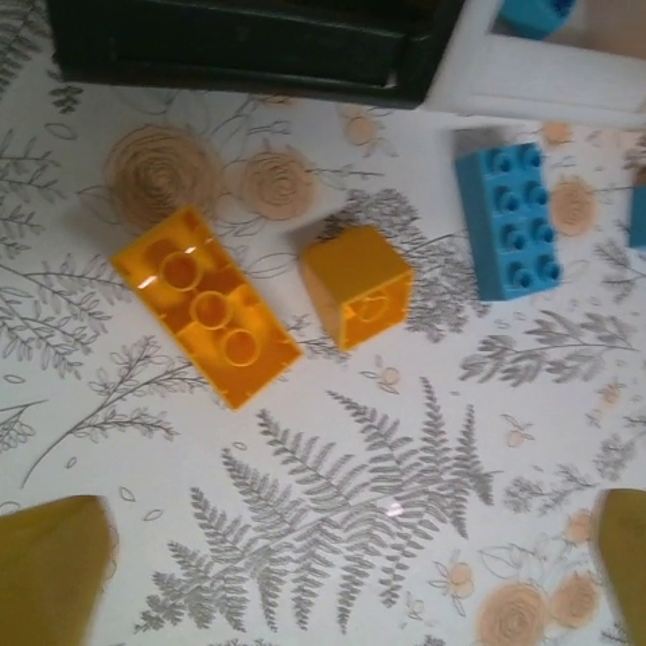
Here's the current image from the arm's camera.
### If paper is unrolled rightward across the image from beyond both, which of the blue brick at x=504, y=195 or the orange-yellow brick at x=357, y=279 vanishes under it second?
the blue brick

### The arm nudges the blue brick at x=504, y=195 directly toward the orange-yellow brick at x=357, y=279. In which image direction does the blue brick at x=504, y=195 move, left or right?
left

